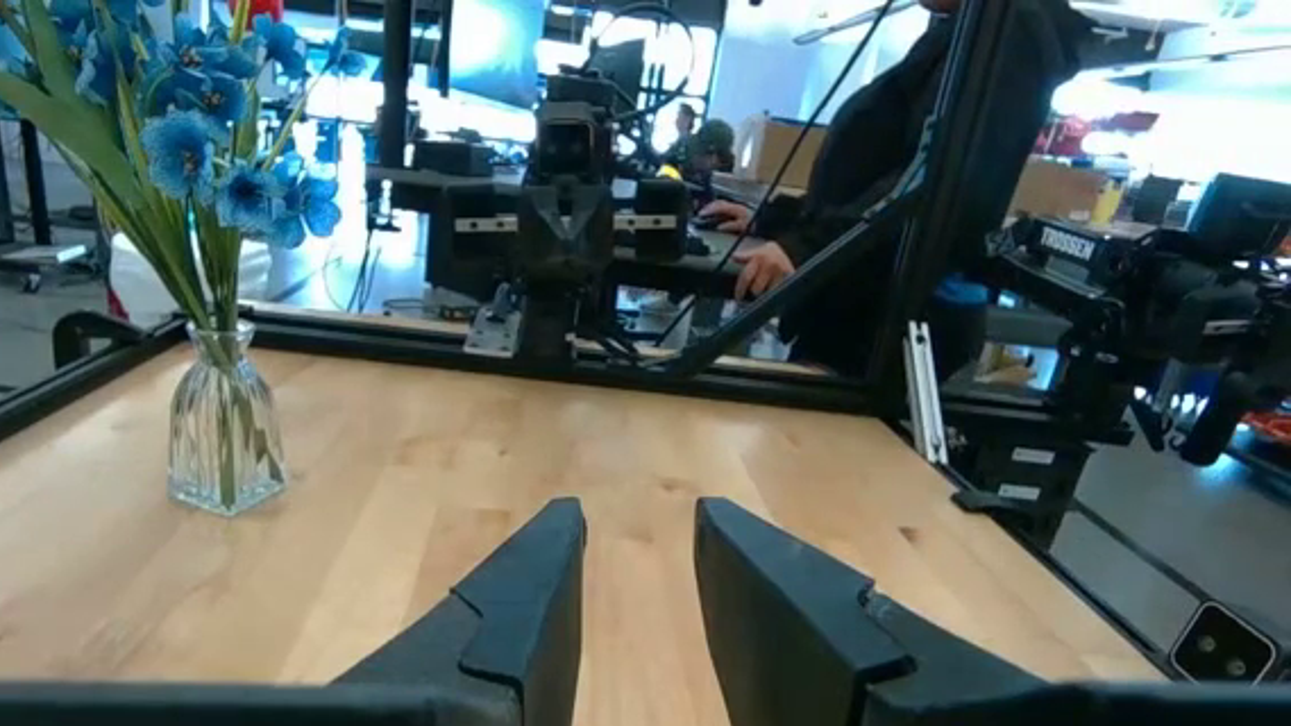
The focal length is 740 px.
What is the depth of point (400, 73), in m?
1.28
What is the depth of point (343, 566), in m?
0.42
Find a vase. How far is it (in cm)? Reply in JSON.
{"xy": [225, 468], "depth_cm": 45.8}
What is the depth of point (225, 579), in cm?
39.3
